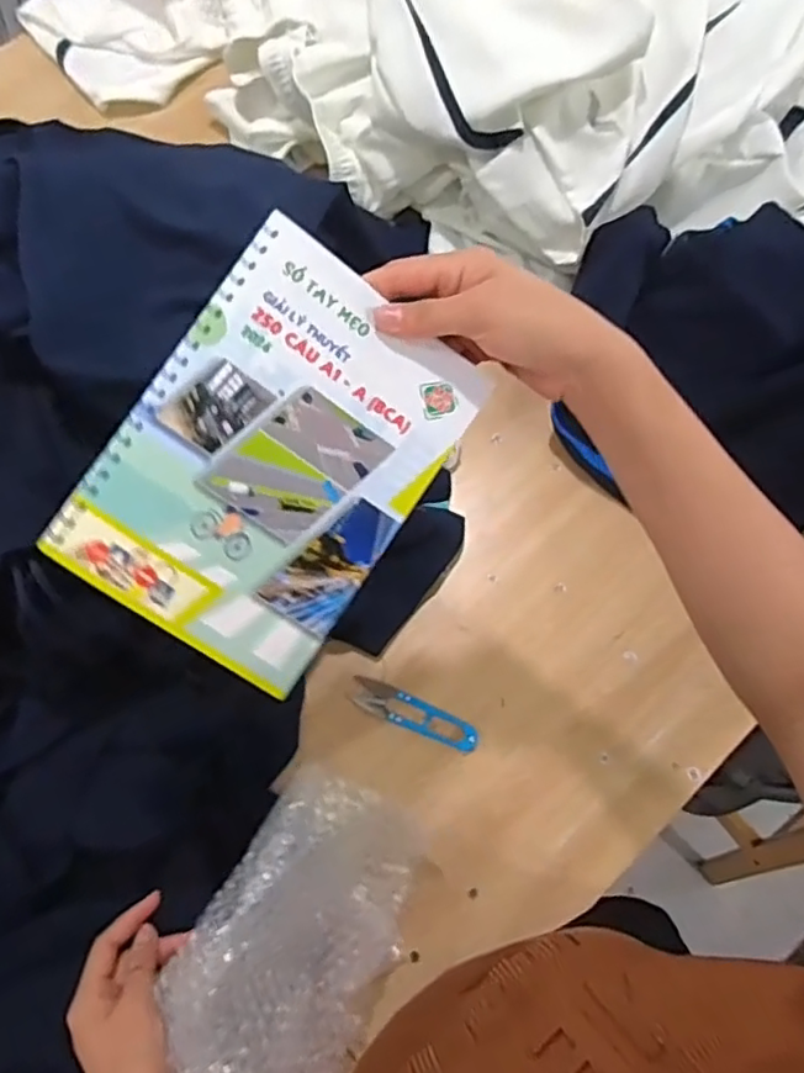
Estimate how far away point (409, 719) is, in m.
0.639
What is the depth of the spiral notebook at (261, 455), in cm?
37.9
